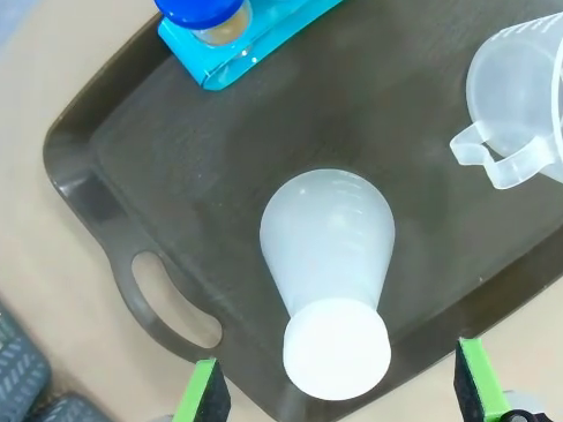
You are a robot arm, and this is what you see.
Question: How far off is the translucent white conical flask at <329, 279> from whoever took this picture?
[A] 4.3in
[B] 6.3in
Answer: [B] 6.3in

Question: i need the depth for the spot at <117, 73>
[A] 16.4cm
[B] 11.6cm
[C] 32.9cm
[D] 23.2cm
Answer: [D] 23.2cm

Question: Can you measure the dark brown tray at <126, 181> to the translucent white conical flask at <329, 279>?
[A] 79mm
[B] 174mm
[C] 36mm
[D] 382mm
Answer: [B] 174mm

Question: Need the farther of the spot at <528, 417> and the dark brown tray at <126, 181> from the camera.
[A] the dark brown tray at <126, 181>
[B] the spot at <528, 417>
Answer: [A] the dark brown tray at <126, 181>

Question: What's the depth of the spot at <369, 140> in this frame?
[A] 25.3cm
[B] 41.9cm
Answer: [A] 25.3cm

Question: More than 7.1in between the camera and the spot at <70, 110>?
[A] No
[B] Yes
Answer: [B] Yes

